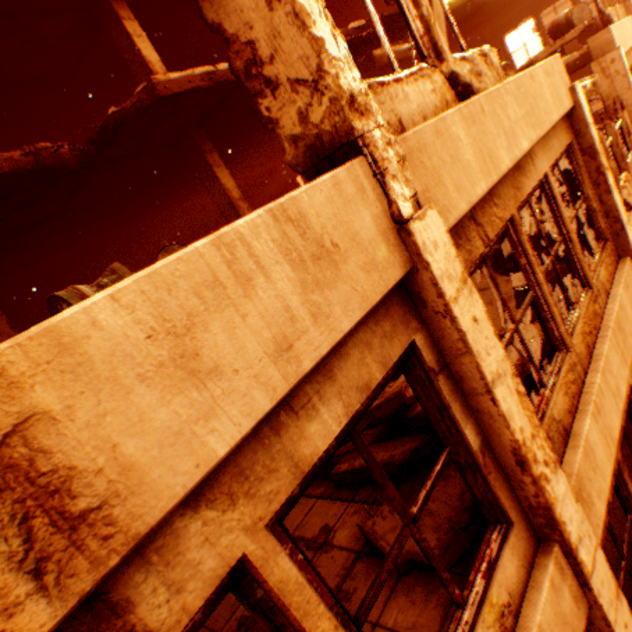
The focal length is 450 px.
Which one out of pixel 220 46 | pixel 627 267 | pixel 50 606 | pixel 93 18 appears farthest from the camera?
pixel 220 46

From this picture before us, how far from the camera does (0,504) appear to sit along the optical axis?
1188mm

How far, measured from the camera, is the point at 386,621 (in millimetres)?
3373

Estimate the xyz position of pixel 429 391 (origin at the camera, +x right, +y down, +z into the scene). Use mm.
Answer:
(723, 479, 2732)

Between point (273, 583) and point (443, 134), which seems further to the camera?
point (443, 134)

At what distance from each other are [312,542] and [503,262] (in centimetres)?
561

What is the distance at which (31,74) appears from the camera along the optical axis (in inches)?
439

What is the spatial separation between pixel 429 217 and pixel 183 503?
201cm

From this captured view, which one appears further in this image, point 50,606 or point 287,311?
point 287,311

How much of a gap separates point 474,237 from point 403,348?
4.55 ft

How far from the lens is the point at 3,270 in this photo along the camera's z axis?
43.8ft

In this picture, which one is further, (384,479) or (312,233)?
(384,479)

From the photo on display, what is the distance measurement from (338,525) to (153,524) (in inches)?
147

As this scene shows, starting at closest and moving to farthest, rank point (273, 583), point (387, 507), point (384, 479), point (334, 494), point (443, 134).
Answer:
point (273, 583), point (384, 479), point (443, 134), point (387, 507), point (334, 494)

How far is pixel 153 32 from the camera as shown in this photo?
12.2 m

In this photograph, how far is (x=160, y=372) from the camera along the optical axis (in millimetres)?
1514

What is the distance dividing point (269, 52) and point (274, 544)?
2.42 metres

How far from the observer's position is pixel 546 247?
4662 mm

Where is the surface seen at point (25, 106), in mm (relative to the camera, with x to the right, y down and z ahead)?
(-7352, -5349, 12279)

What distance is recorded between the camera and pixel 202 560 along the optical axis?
159 centimetres

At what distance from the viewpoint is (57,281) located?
50.2 feet

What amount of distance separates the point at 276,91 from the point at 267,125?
0.21 meters

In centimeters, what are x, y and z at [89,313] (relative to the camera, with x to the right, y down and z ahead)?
(-68, 0, 142)
